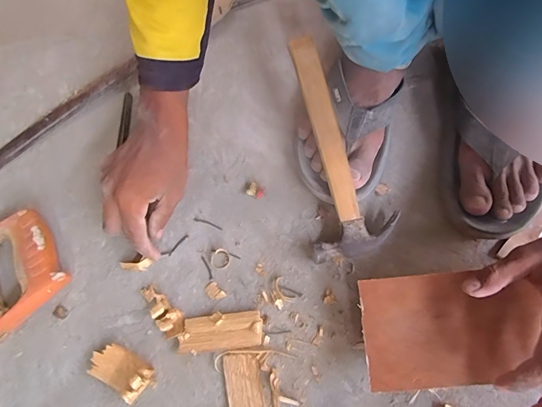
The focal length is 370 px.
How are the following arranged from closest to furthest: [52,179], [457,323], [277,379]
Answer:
[457,323], [277,379], [52,179]

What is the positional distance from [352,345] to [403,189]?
18.6 cm

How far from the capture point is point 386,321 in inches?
13.73

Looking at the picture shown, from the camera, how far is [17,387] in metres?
0.407

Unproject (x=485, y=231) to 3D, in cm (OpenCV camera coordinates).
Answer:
(23.2, 3.0, 38.0)

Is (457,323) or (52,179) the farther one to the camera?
(52,179)

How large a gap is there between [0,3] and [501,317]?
0.792 meters

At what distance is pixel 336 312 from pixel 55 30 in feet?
1.879

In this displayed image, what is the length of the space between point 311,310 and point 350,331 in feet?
0.153

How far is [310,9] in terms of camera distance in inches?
21.21

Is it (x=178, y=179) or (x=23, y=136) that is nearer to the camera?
(x=178, y=179)

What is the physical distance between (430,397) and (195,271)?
10.87 inches

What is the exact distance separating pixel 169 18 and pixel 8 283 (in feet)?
1.120

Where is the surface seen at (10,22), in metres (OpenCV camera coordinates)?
(-0.382, -0.267, 0.588)

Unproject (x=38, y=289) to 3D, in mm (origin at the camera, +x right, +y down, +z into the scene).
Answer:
(-241, 90, 413)

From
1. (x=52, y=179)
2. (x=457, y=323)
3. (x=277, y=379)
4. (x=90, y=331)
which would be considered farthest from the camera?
(x=52, y=179)

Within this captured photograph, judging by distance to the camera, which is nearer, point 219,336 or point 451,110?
point 219,336

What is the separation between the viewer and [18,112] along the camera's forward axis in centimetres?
53.4

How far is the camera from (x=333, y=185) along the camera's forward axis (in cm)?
39.8

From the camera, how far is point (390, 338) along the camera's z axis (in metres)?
0.344

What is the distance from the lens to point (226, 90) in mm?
508

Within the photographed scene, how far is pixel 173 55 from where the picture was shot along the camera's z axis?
1.177ft

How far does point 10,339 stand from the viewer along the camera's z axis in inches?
16.60
